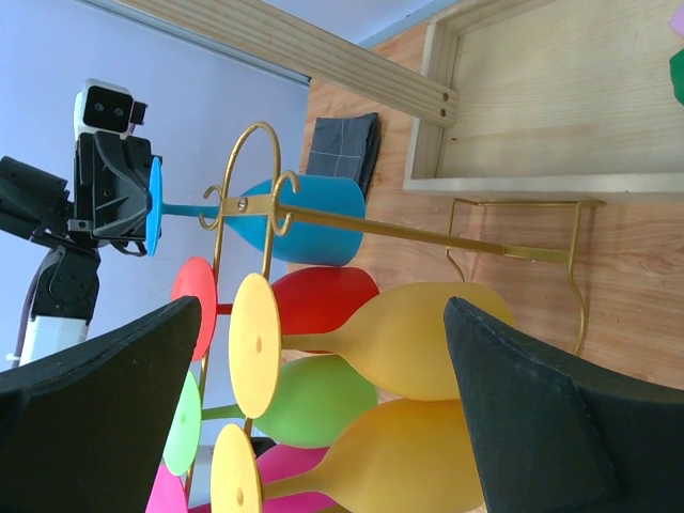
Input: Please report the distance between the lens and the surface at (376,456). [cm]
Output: 25.1
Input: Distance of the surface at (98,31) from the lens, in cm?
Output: 74.7
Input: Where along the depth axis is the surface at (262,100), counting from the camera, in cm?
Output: 93.1
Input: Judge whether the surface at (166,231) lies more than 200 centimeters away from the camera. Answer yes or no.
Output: No
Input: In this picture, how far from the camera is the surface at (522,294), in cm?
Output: 45.7
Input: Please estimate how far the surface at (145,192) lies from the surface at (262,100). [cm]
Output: 66.3
